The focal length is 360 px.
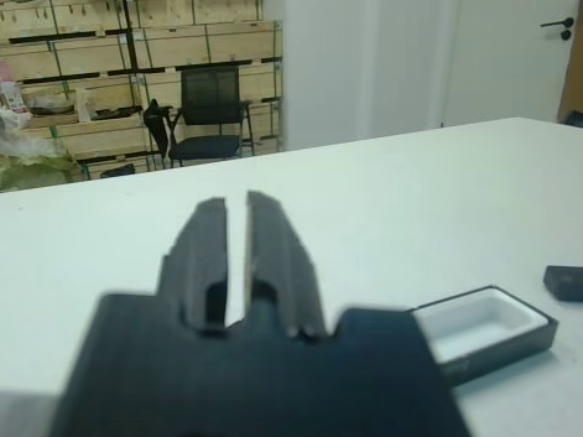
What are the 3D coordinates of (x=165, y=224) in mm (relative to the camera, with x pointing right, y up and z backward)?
(-164, -8, -458)

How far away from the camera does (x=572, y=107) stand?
5.950ft

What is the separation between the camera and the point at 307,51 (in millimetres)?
2618

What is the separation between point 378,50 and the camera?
272.5 cm

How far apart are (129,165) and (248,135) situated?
92.8 cm

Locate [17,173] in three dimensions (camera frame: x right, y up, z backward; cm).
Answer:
(-165.0, 27.6, -200.2)

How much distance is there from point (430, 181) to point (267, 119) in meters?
2.448

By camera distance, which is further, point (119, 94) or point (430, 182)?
point (119, 94)

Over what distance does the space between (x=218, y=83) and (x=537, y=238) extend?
2419mm

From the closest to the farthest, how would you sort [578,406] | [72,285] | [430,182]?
[578,406] < [72,285] < [430,182]

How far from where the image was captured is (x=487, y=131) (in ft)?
2.754

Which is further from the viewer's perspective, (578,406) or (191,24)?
(191,24)

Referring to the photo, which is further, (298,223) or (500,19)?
(500,19)

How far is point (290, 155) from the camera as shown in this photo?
29.84 inches

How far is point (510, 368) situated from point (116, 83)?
301.9 centimetres

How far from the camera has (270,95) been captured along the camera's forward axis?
282.2 centimetres

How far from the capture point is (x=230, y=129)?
2.749 m

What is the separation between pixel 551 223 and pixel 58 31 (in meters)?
3.170

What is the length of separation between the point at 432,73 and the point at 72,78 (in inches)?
104.62

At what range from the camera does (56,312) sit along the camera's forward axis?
11.49 inches

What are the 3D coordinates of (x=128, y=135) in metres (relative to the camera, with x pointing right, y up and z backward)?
(-1.167, 0.600, -2.502)

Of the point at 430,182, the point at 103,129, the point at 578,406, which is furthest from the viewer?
the point at 103,129

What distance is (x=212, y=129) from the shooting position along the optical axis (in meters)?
2.687
